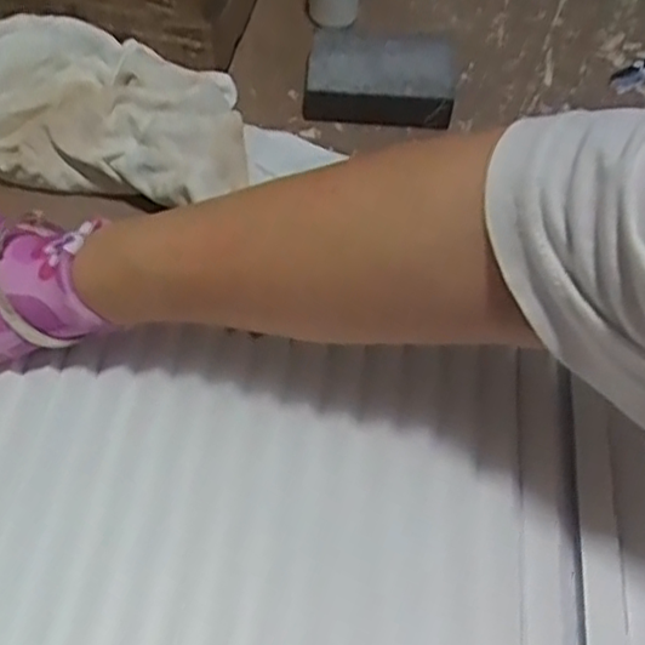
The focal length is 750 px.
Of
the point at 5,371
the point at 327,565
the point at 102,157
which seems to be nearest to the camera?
the point at 327,565

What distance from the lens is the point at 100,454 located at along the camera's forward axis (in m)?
0.333

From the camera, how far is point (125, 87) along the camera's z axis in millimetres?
468

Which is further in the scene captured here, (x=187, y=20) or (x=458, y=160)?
(x=187, y=20)

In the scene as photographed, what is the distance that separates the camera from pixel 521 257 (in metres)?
0.258

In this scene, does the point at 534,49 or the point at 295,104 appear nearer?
the point at 295,104

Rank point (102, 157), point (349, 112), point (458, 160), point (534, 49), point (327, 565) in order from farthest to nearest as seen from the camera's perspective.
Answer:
point (534, 49), point (349, 112), point (102, 157), point (327, 565), point (458, 160)

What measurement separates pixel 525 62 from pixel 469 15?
0.061m

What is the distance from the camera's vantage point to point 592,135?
0.833 feet

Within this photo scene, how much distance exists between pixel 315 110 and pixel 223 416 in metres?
0.266

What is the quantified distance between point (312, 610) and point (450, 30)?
1.622ft

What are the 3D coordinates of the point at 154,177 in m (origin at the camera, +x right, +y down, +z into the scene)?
(-0.102, -0.087, 0.459)

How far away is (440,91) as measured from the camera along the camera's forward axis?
0.513 metres

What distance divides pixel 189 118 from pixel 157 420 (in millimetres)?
202

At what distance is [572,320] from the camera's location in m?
0.258

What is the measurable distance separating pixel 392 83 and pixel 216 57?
0.123 m

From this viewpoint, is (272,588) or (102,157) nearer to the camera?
(272,588)

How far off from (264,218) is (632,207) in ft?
0.435

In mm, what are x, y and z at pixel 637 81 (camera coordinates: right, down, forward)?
(221, -168, 552)

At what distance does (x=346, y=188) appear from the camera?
28.8 centimetres

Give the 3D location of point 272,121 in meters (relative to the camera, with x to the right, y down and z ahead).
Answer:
(-0.036, -0.143, 0.550)

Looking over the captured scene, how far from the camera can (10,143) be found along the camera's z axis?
0.474 meters

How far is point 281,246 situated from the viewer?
29.1cm
